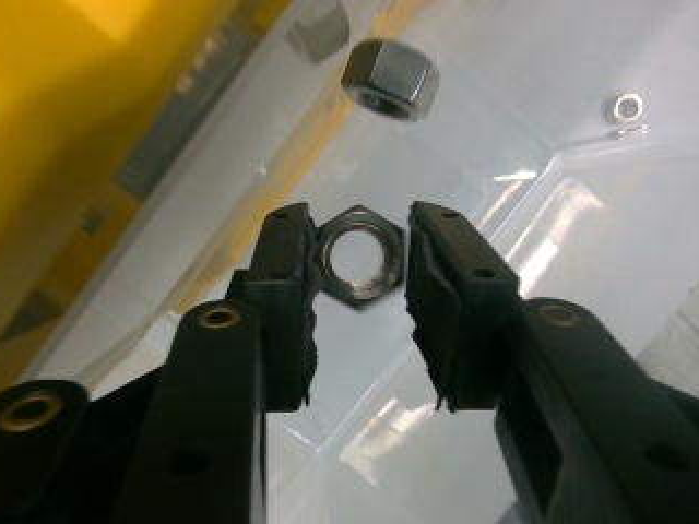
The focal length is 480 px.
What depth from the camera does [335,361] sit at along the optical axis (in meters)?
0.365

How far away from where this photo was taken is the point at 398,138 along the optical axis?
1.153 feet

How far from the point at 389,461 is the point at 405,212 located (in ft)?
0.645

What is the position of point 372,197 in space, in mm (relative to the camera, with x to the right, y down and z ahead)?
(17, -48, 355)

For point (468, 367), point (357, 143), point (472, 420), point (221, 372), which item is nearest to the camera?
point (221, 372)

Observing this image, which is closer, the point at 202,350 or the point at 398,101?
the point at 202,350

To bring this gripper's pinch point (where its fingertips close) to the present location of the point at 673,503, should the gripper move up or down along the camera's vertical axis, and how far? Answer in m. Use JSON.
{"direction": "down", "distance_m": 0.021}

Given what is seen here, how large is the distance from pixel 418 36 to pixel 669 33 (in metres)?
0.189

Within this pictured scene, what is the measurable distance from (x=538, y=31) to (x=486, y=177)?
0.112 m

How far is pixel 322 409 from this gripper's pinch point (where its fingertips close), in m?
0.280

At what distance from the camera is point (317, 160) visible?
0.348 meters

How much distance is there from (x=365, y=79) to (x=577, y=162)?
30.5 centimetres

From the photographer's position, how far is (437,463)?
0.382m

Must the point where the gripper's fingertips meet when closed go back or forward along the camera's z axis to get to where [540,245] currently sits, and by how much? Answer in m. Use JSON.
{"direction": "forward", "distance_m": 0.258}

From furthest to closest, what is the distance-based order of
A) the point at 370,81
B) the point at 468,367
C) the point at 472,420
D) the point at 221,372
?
the point at 472,420, the point at 370,81, the point at 468,367, the point at 221,372

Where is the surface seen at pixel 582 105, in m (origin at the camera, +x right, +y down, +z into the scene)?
(0.174, -0.117, 0.361)

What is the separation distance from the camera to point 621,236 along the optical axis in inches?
14.78

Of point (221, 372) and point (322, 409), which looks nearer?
point (221, 372)

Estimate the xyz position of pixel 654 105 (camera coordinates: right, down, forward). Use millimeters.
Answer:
(229, -118, 366)

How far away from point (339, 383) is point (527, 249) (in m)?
0.177

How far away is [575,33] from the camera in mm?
355

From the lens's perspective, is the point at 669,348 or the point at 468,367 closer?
the point at 468,367

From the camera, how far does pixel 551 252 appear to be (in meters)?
0.372

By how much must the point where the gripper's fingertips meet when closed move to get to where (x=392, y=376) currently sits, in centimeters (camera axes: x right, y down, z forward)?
(2.8, 8.7, 25.8)

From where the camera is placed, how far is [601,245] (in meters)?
0.375

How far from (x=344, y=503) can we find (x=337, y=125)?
293 mm

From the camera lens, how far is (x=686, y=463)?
52 mm
